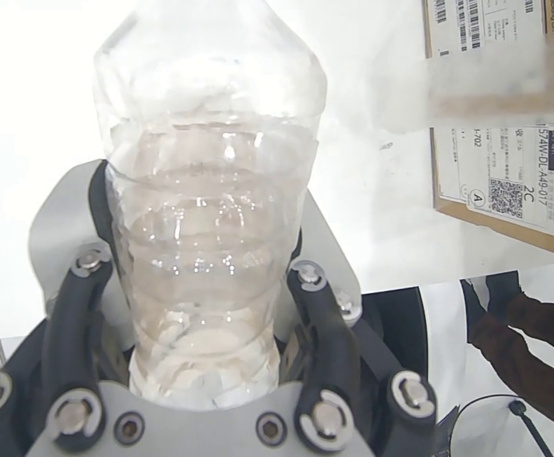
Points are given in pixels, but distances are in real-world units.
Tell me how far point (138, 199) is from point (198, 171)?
1.8cm

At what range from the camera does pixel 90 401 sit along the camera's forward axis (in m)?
0.057

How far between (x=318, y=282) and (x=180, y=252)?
0.039 meters

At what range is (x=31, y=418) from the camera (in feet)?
0.209

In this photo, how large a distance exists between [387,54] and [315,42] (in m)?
0.068

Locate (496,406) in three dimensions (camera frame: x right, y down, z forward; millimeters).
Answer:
(889, 726, 1572)

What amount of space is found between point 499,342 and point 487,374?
0.465 metres

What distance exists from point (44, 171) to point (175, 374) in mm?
217

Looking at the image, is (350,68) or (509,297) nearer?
(350,68)

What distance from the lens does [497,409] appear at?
1.580 metres

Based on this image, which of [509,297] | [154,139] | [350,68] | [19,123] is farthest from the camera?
[509,297]

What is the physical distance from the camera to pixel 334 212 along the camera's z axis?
12.94 inches

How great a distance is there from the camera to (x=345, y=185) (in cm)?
32.4

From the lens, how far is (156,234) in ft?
0.272

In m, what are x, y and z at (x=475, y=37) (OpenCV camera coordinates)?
(0.150, -0.144, 0.265)

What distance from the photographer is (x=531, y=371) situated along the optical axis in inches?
38.53

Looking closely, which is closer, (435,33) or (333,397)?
(333,397)

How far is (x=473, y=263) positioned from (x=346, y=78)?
0.801 feet

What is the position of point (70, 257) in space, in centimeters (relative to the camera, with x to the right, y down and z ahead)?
(-5.8, 0.9, 8.7)

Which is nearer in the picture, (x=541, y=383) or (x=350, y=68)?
(x=350, y=68)

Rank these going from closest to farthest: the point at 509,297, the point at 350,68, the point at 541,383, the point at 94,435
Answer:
the point at 94,435, the point at 350,68, the point at 541,383, the point at 509,297

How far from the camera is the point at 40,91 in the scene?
0.211 meters

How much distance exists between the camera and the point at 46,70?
20.8 centimetres
